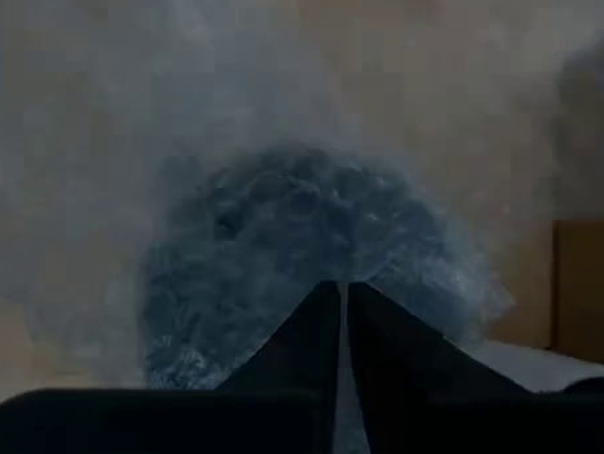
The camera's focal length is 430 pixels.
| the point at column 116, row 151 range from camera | 20 cm |
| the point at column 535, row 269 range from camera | 25 cm |
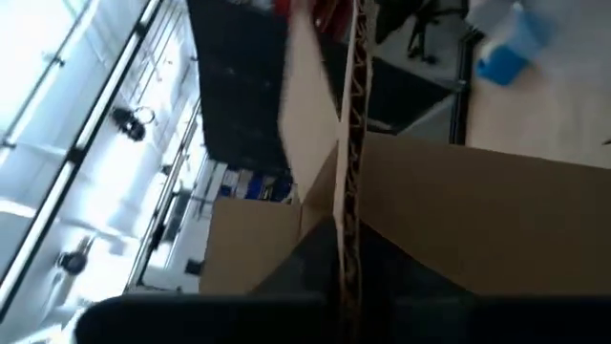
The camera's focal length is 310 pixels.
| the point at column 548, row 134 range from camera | 44 cm |
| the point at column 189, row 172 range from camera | 421 cm |
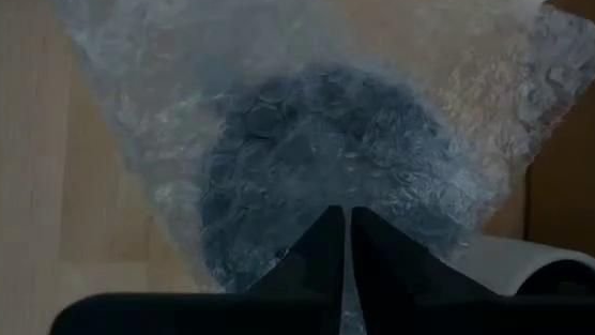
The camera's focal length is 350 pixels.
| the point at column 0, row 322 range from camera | 18 cm |
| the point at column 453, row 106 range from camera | 24 cm |
